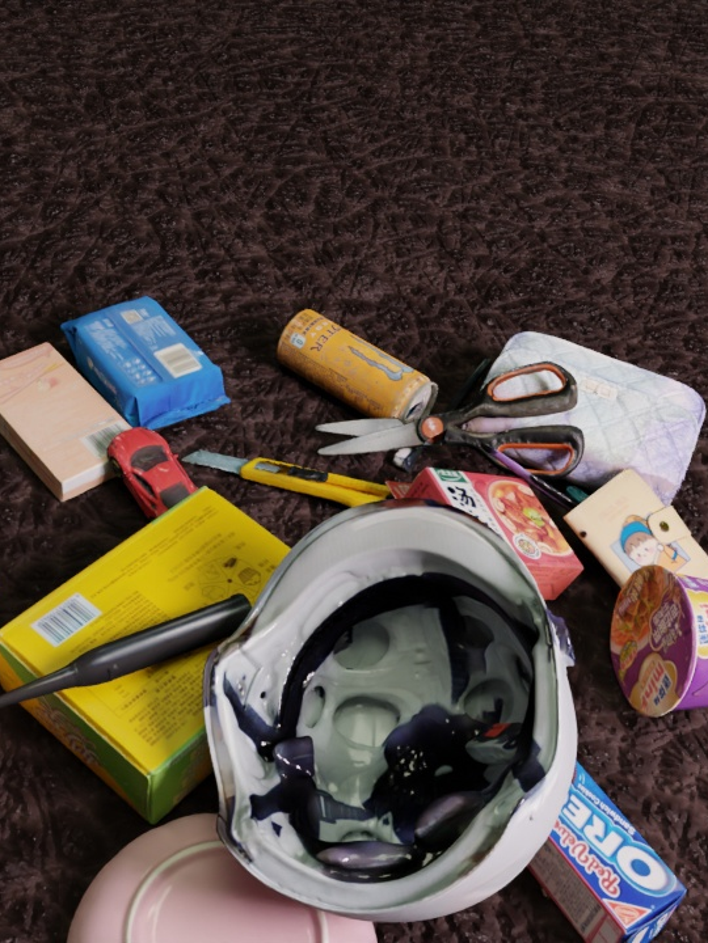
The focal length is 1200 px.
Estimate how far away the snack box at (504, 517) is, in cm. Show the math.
Opposite edges: (424, 468), (580, 574)
Physical span across the line of sight ≈ 15.1 cm
Span in the image = sqrt((580 - 424)^2 + (574 - 468)^2) = 189 px
Distance from the camera = focal length * physical span / span in the image = 1200 * 15.1 / 189 = 95.9 cm
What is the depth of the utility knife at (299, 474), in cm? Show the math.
Opposite edges: (186, 456), (383, 498)
Physical span across the line of sight ≈ 17.0 cm
Span in the image = sqrt((383 - 186)^2 + (498 - 456)^2) = 201 px
Distance from the camera = focal length * physical span / span in the image = 1200 * 17.0 / 201 = 101.5 cm
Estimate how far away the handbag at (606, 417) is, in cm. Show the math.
Opposite edges: (484, 378), (693, 455)
Physical span across the line of sight ≈ 19.8 cm
Span in the image = sqrt((693 - 484)^2 + (455 - 378)^2) = 223 px
Distance from the camera = focal length * physical span / span in the image = 1200 * 19.8 / 223 = 106.5 cm
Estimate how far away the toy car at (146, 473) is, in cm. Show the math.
Opposite edges: (125, 430), (173, 506)
Physical span across the line of sight ≈ 7.4 cm
Span in the image = sqrt((173 - 125)^2 + (506 - 430)^2) = 90 px
Distance from the camera = focal length * physical span / span in the image = 1200 * 7.4 / 90 = 98.7 cm
